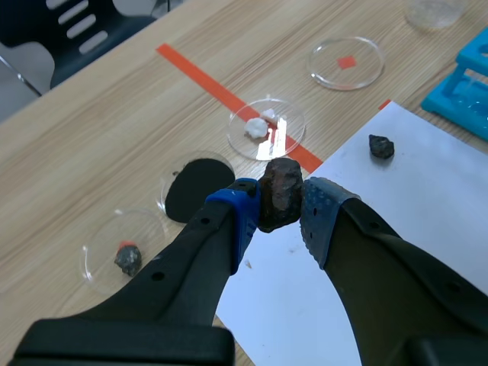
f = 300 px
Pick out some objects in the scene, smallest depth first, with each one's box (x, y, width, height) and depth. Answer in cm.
white paper sheet: [217, 103, 271, 263]; 26.0 cm
small dark gray rock: [114, 245, 28, 32]; 28.3 cm
small dark gray rock: [369, 135, 25, 24]; 29.8 cm
clear glass petri dish: [80, 209, 86, 86]; 31.7 cm
black powder: [165, 159, 70, 64]; 32.8 cm
white chunk: [245, 117, 23, 22]; 33.4 cm
clear glass petri dish: [227, 98, 78, 63]; 33.9 cm
white chunk: [262, 108, 13, 11]; 34.2 cm
clear glass petri dish: [309, 37, 75, 54]; 37.5 cm
black chair: [0, 0, 155, 88]; 76.0 cm

